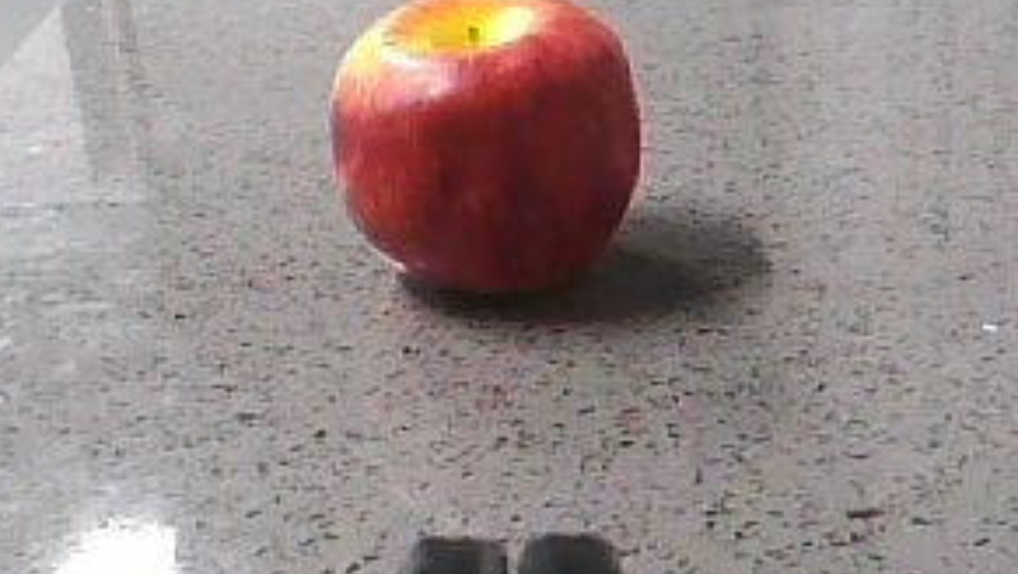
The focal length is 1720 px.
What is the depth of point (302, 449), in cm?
35.2
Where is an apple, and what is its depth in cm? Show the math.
Pixel: (484, 110)
Edge pixels: (334, 143), (638, 143)
Apparent size = 638 - 334 = 304 px
Physical size ~ 6.9 cm
Depth = focal length * physical size / apparent size = 1720 * 6.9 / 304 = 39.0 cm
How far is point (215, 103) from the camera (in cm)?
55.2
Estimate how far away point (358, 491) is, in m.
0.337
